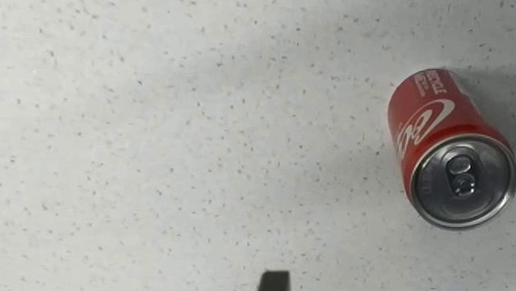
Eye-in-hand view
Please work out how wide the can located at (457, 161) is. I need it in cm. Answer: About 4.8 cm.
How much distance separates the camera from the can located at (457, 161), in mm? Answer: About 279 mm.
